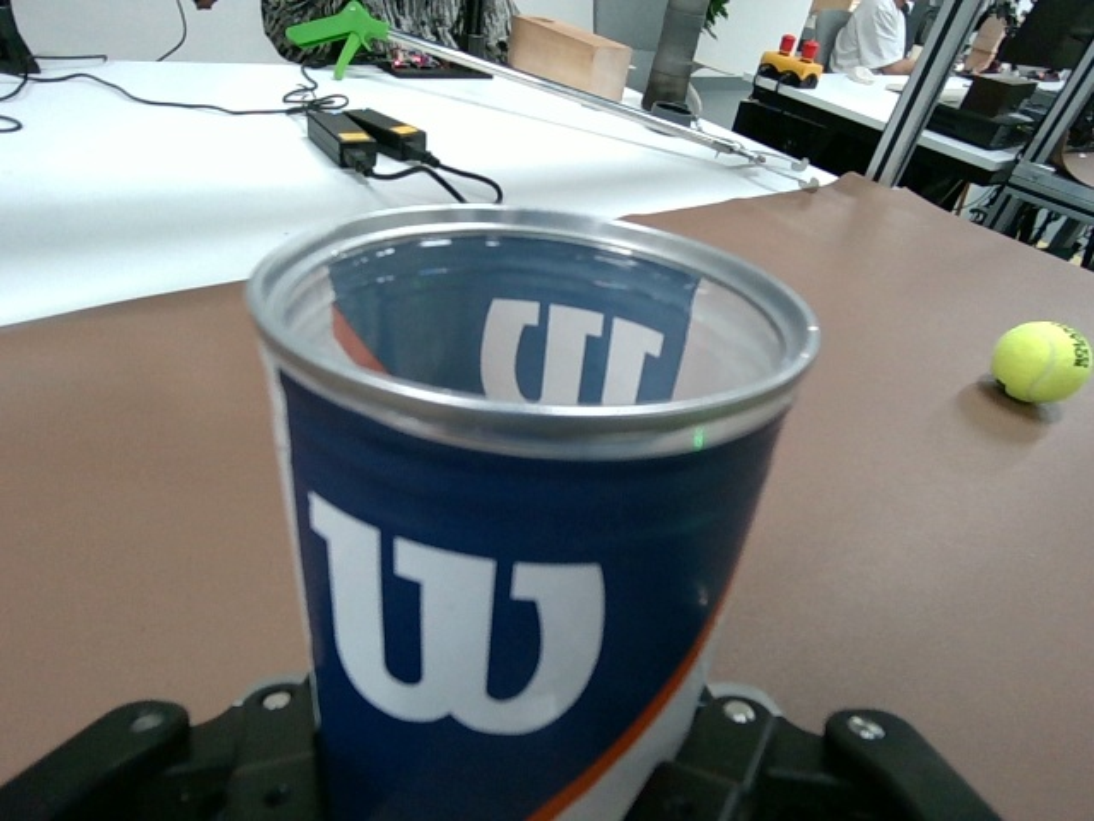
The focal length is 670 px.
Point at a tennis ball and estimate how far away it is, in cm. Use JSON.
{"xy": [1043, 358], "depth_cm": 50.5}
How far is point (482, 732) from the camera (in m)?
0.09
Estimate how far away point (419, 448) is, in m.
0.07
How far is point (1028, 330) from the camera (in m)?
0.52
